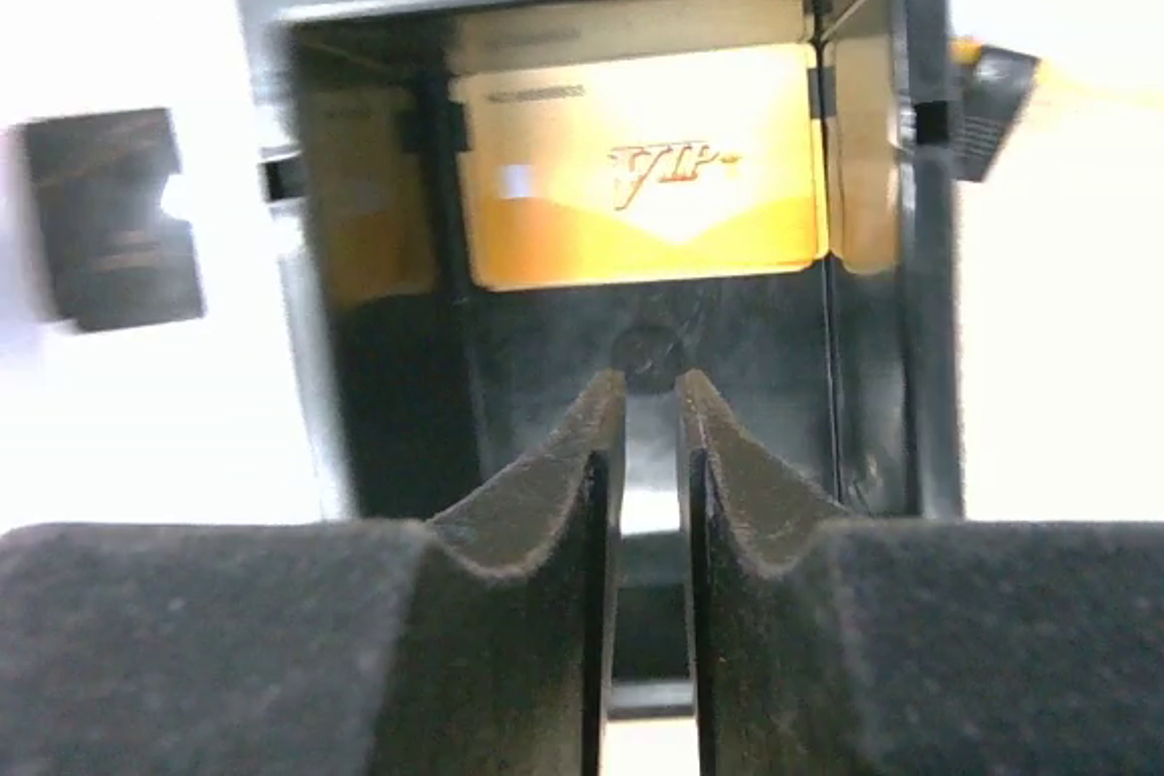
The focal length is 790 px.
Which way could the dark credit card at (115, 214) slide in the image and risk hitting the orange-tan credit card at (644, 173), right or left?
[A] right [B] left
A
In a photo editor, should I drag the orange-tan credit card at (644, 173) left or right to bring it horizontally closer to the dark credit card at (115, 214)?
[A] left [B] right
A
